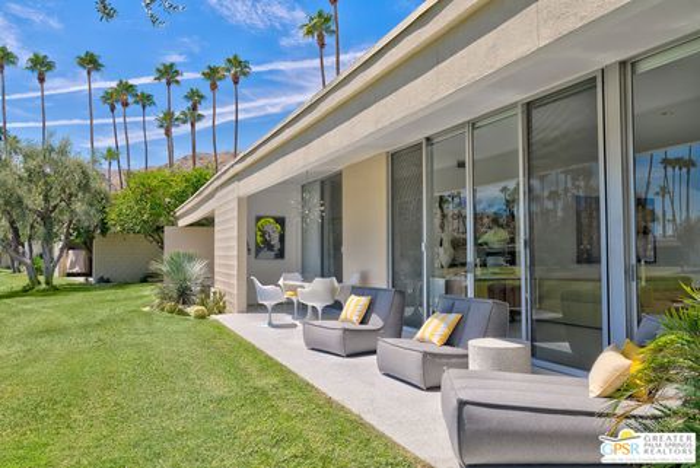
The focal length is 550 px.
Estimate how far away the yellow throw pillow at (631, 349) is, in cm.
363.5
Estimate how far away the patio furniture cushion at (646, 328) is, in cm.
379.8
